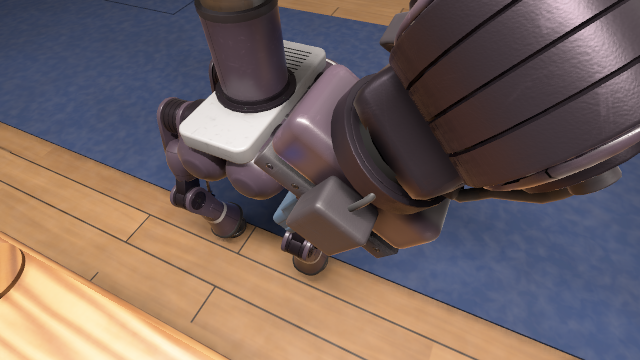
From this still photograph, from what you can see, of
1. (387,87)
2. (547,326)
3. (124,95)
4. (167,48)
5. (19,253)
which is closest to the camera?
(387,87)

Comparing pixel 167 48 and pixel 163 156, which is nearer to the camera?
pixel 163 156

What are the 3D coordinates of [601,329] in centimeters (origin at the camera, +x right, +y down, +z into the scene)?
(80.9, 43.0, 102.3)

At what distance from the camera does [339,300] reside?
1.128 meters

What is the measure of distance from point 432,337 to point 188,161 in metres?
0.842

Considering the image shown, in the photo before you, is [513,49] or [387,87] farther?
[387,87]

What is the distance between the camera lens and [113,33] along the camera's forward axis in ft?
7.502

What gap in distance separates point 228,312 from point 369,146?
1108 mm

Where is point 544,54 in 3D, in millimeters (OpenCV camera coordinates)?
(57, -32, 90)

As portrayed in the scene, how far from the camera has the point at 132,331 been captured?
13.82 inches

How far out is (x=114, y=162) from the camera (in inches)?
60.96

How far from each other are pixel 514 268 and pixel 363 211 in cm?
118.7

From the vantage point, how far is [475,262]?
1.172m

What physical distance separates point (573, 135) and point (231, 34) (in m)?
0.687

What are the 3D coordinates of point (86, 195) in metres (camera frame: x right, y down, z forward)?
(-0.956, 0.063, 1.456)

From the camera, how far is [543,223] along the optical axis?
4.105ft

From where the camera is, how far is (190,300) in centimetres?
115.3

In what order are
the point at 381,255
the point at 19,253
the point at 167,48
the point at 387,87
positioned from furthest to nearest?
the point at 167,48 → the point at 19,253 → the point at 381,255 → the point at 387,87

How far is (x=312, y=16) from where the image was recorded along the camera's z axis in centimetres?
229.7

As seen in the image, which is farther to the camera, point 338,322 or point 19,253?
point 338,322

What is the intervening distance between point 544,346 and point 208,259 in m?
1.074

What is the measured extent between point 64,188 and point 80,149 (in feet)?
0.706

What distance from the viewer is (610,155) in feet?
0.312
